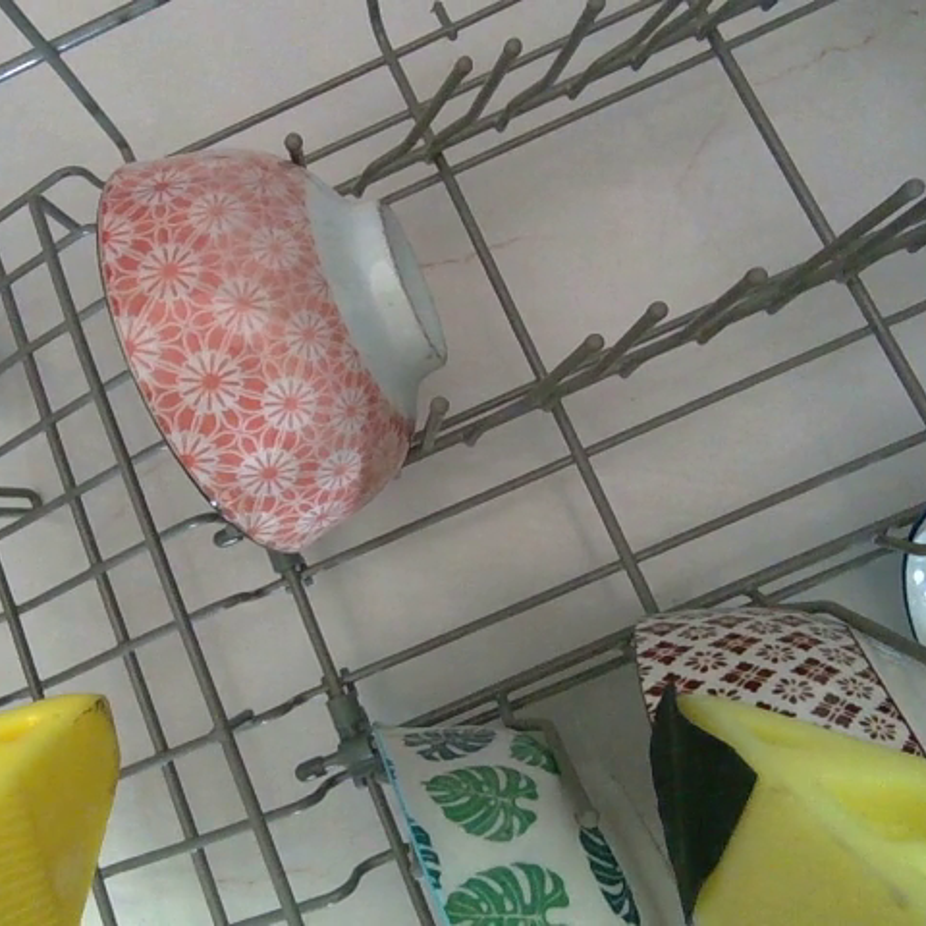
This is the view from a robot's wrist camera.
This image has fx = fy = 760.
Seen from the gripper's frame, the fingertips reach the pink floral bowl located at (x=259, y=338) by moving 2.9 centimetres left, 2.2 centimetres up and 9.2 centimetres forward.
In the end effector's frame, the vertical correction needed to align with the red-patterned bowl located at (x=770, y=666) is 4.6 centimetres down.
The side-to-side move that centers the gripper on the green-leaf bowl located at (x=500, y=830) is 2.5 centimetres right.
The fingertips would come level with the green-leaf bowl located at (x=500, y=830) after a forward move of 4.6 centimetres.
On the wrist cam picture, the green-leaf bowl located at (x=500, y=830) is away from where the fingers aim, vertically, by 7.9 centimetres down.
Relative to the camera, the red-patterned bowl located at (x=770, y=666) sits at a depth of 17.2 centimetres.
